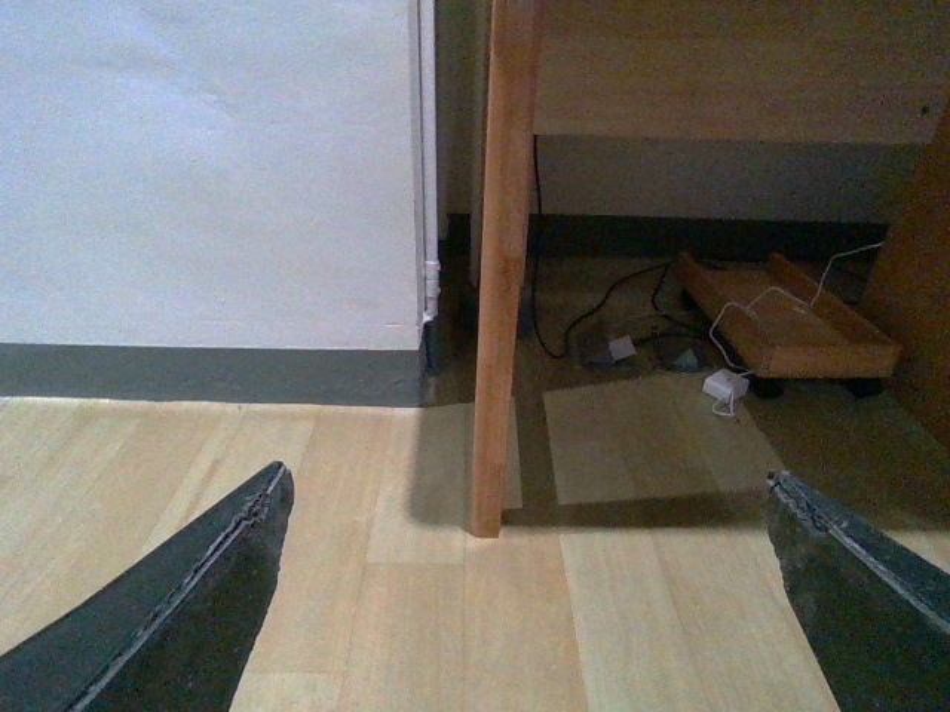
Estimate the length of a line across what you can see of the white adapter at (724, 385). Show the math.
Real size ~ 6.4 cm
Opposite edges: (707, 378), (742, 394)
Size in pixels = sqrt((742 - 707)**2 + (394 - 378)**2) = 38 px
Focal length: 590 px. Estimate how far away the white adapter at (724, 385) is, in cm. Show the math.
Distance from the camera = focal length * real size / size in pixels = 590 * 6.4 / 38 = 99.4 cm
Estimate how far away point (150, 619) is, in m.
0.07
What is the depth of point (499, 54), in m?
0.47
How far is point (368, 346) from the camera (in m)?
0.99
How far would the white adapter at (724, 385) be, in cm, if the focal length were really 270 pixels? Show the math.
Distance from the camera = focal length * real size / size in pixels = 270 * 6.4 / 38 = 45.5 cm
